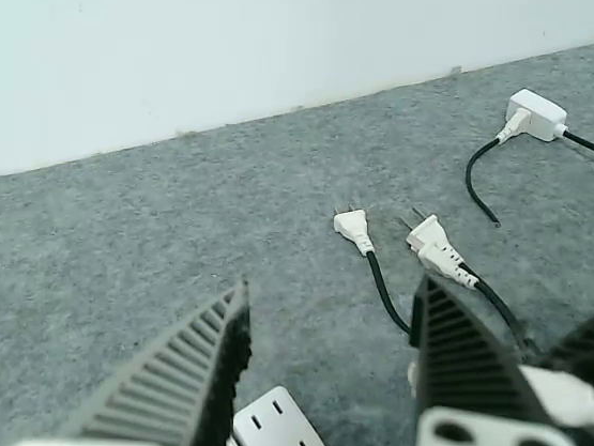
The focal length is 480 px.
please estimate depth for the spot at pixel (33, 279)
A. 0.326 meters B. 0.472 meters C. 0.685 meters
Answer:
A.
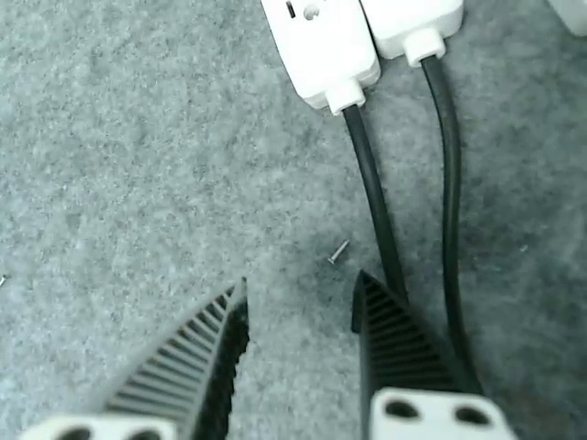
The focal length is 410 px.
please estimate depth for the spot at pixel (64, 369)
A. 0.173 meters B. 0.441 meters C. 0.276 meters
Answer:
A.
